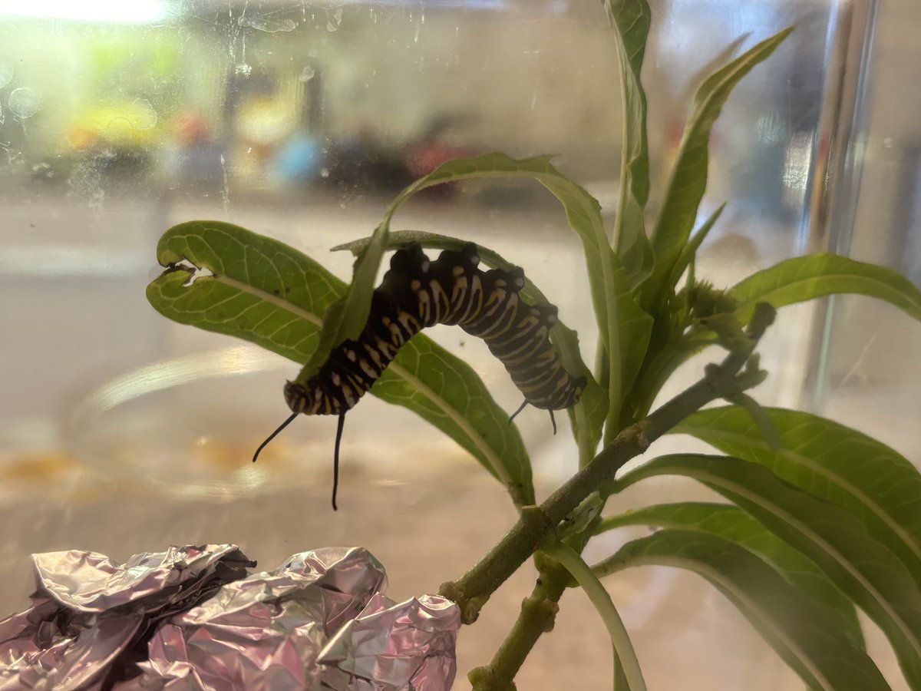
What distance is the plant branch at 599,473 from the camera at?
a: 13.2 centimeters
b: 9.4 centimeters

b

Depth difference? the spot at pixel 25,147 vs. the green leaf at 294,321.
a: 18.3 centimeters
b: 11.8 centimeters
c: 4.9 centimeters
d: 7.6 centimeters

c

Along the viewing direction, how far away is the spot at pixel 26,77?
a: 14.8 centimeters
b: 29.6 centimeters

a

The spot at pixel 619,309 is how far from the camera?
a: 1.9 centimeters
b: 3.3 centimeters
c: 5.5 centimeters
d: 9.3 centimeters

d

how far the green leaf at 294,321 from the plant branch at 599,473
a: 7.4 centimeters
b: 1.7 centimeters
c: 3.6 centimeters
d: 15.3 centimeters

c

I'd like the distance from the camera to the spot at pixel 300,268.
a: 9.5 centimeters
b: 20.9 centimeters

a

